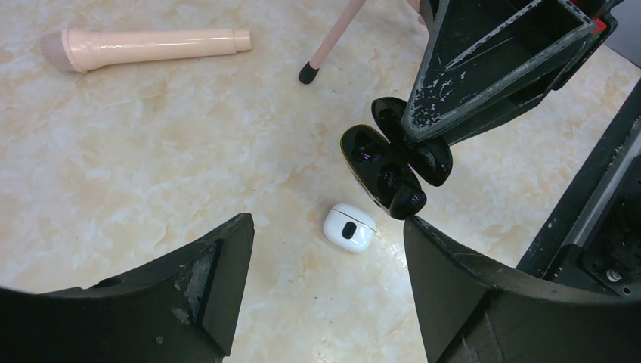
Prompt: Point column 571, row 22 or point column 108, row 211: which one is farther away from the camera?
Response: Point column 108, row 211

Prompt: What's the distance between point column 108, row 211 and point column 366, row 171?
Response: About 12.5 inches

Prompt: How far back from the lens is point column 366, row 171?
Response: About 6.4 inches

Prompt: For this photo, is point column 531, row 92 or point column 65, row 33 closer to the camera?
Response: Point column 531, row 92

